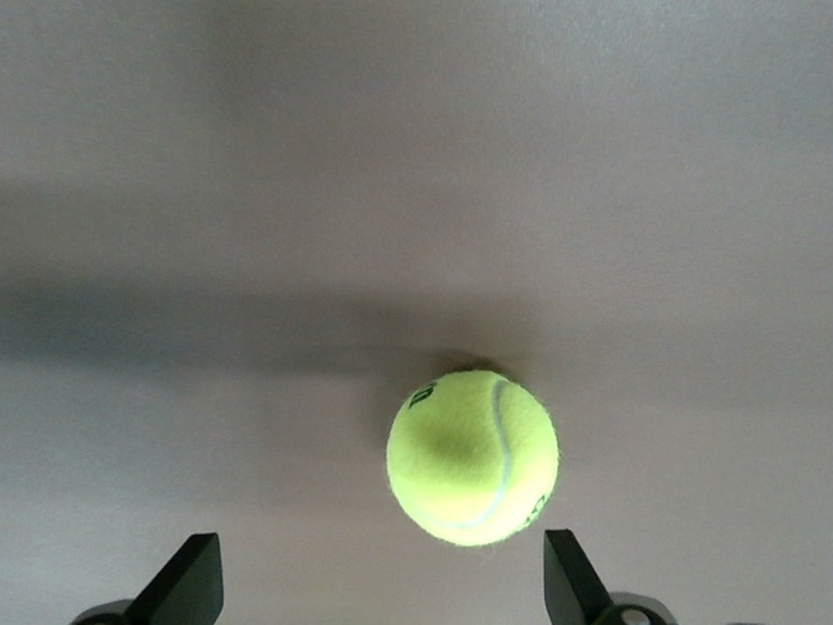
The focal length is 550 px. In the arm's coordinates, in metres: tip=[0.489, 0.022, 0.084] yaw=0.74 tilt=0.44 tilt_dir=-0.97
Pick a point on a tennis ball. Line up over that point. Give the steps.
Tennis ball: at (473, 457)
Going straight down, the gripper lands at: (396, 440)
Offset right in the image ≈ 0.027 m
Offset up in the image ≈ 0.005 m, after correcting for the viewing angle (in raw pixels, the point is below the landing spot)
Image right, in the arm's axes = (cos(yaw), sin(yaw)) = (cos(0.74), sin(0.74)) = (0.738, 0.674)
Image up, in the arm's axes = (-sin(yaw), cos(yaw)) = (-0.674, 0.738)
Move = offset right * image right + offset up * image up = 0.027 * (0.738, 0.674) + 0.005 * (-0.674, 0.738) = (0.017, 0.022) m
Target = tip + move = (0.489, 0.022) + (0.017, 0.022) = (0.506, 0.044) m
Distance to move = sqrt(0.017^2 + 0.022^2) = 0.028 m
Lined up before moving (within 0.02 m)? 0.028 >= 0.02, so no
